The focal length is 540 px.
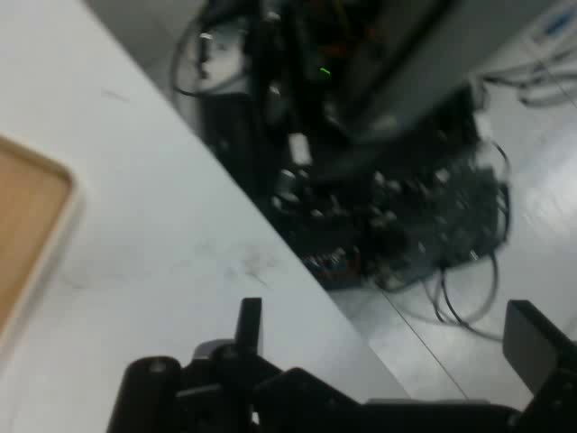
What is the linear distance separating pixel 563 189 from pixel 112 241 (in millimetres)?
1533

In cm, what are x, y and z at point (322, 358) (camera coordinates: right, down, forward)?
(2.9, 12.3, 47.1)

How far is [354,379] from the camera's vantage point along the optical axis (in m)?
0.47

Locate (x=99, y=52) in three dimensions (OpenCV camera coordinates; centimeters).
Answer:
(-16.5, -14.2, 47.8)

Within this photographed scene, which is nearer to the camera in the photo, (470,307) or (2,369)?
(2,369)

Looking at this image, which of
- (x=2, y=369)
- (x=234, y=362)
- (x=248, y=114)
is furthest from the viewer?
(x=248, y=114)

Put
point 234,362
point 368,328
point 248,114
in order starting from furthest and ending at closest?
point 368,328
point 248,114
point 234,362

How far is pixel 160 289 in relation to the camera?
1.495ft

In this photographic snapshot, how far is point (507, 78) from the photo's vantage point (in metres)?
1.66

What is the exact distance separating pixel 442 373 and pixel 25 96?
1.35 metres

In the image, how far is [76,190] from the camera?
0.45 metres

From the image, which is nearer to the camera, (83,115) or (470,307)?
(83,115)

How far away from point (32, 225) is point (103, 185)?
2.49 inches

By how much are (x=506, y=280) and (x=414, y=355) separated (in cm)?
34.7

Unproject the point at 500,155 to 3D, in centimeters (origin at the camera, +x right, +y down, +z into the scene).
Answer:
(62.5, -17.8, 162.1)

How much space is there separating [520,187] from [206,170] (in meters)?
1.37

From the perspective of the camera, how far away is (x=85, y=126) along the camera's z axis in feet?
1.53

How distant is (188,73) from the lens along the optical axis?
4.602 ft

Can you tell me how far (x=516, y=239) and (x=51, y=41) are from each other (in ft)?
4.72

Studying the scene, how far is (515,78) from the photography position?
1.66 meters

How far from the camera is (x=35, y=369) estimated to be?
0.43 m

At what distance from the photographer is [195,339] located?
0.45 metres

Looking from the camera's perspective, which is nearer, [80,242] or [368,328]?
[80,242]
